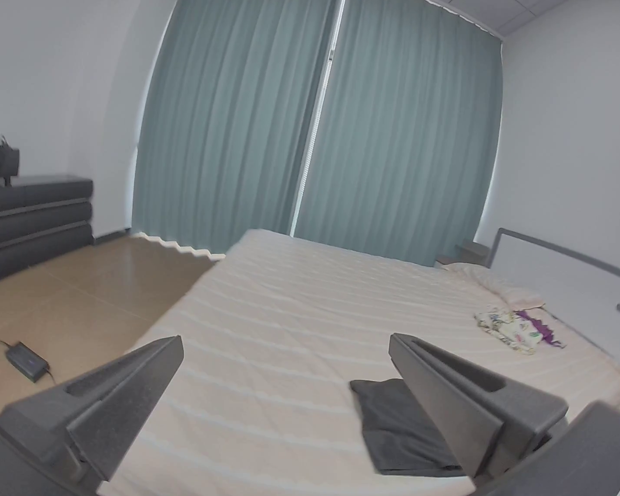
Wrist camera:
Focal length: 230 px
camera-to-spot at pixel (277, 435) distance:
0.30 metres
the spot at pixel (263, 333) or the spot at pixel (224, 89) nearer camera:
the spot at pixel (263, 333)
the spot at pixel (209, 318) distance to camera:
0.53 metres
the spot at pixel (256, 55) distance to camera:
1.44 metres
3D distance between the spot at pixel (277, 435) and the spot at pixel (209, 318):
0.33 metres
